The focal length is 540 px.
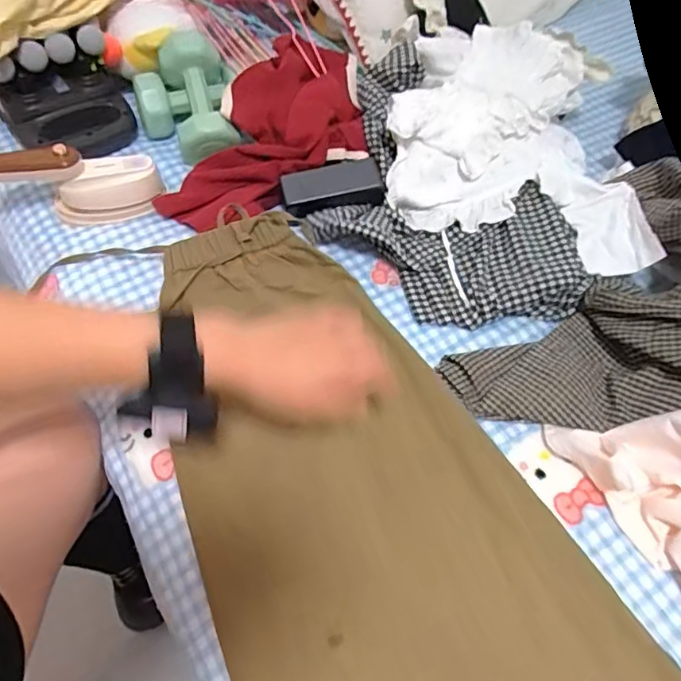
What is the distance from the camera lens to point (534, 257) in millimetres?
657

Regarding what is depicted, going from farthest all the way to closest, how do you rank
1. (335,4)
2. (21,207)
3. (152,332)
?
(335,4) → (21,207) → (152,332)

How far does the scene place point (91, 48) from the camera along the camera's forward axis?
2.293 ft

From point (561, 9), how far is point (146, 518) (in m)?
1.094

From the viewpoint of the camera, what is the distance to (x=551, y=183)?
685mm

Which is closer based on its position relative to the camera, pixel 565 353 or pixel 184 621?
pixel 184 621

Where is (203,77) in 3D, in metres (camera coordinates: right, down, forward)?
(-0.194, -0.373, 0.765)

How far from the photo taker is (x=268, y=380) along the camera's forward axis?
0.393 metres

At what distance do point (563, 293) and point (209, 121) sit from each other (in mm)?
501

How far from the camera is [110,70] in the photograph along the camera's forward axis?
752 mm

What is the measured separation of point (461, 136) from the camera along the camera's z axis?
0.682 m

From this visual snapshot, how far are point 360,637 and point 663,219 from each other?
55.6cm

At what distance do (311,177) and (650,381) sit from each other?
1.480ft

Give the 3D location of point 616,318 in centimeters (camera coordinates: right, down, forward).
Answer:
(30.6, -2.5, 60.3)

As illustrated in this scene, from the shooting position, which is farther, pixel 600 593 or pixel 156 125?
pixel 156 125

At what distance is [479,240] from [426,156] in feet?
0.410

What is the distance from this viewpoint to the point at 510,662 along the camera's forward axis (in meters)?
0.436

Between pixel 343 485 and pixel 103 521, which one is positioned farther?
pixel 103 521

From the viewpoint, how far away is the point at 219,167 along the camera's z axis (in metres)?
0.700

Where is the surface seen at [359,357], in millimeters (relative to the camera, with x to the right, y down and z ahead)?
(15, 13, 438)

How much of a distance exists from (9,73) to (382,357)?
59.2 centimetres

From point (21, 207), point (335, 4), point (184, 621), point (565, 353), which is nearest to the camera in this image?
point (184, 621)

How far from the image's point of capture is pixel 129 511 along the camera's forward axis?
53.5 cm
